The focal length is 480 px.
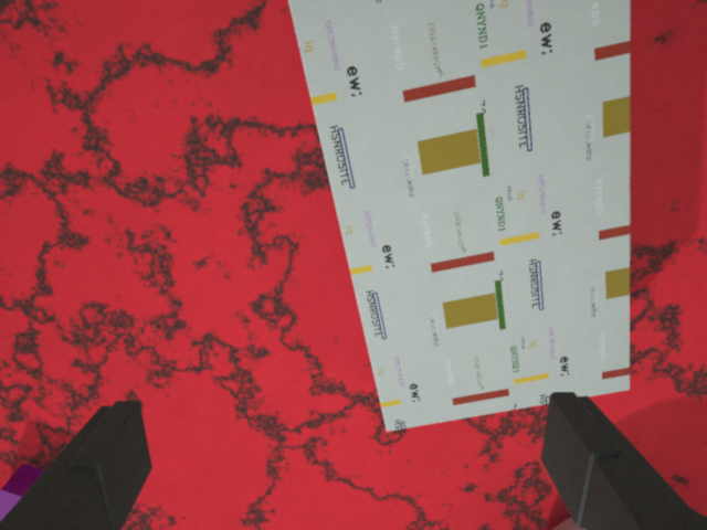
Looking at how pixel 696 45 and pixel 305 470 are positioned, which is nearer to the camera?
pixel 696 45

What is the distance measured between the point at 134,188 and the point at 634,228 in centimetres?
25.7

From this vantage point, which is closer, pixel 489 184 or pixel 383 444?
pixel 489 184

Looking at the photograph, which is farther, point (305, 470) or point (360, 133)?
point (305, 470)

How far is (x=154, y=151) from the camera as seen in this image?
23.2 centimetres

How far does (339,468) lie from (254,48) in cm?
24.8

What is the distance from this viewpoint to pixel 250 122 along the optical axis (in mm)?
228

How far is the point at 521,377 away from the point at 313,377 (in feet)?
0.382

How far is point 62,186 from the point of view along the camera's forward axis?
238 mm

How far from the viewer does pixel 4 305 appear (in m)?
0.262

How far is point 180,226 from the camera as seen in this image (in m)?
0.246

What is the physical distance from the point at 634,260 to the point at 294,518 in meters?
0.265

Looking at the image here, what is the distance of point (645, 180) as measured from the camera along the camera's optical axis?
239 mm

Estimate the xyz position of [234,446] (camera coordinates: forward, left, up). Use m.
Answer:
(0.298, 0.074, -0.114)

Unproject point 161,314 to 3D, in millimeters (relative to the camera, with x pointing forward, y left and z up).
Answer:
(264, 106, -27)

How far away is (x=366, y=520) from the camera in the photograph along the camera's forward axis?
32.2 centimetres

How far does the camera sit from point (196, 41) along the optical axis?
215mm
